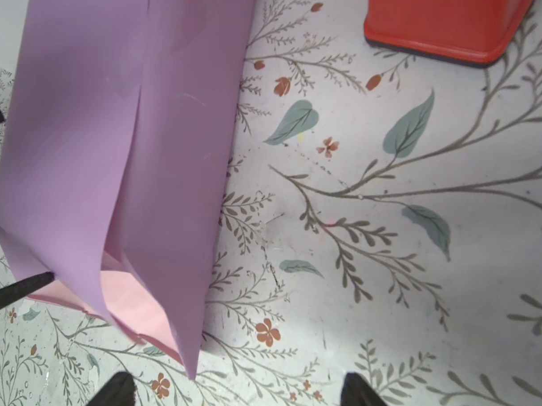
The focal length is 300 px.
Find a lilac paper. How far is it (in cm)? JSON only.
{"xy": [129, 39], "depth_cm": 14.2}
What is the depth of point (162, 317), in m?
0.163
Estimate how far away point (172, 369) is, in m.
0.201
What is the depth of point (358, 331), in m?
0.147
